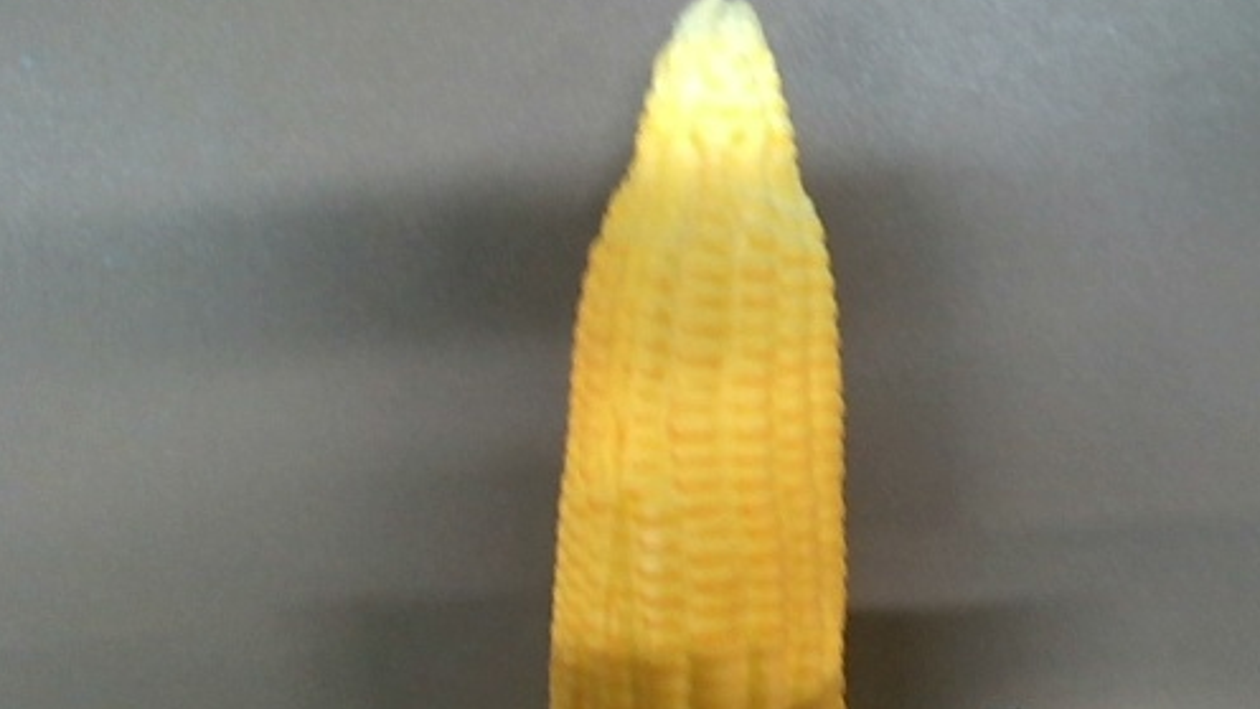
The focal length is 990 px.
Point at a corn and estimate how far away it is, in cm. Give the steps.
Pixel: (697, 560)
Edges: (562, 485), (842, 485)
Size in the image = 842 − 562 = 280 px
Physical size ≈ 4.4 cm
Distance = focal length × physical size / size in the image = 990 × 4.4 / 280 = 15.6 cm
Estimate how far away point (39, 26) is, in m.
0.161
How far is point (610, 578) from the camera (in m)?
0.147
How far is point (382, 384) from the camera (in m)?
0.175
